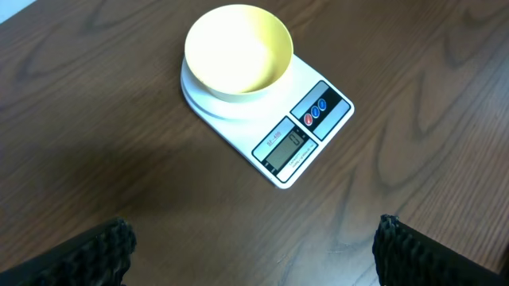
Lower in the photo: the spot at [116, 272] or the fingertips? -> The spot at [116, 272]
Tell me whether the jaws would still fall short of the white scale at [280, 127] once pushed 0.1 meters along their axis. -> Yes
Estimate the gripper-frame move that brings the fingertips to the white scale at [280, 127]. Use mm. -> 29 millimeters right, then 52 millimeters down, then 227 millimeters forward
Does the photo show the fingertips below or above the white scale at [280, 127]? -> Below
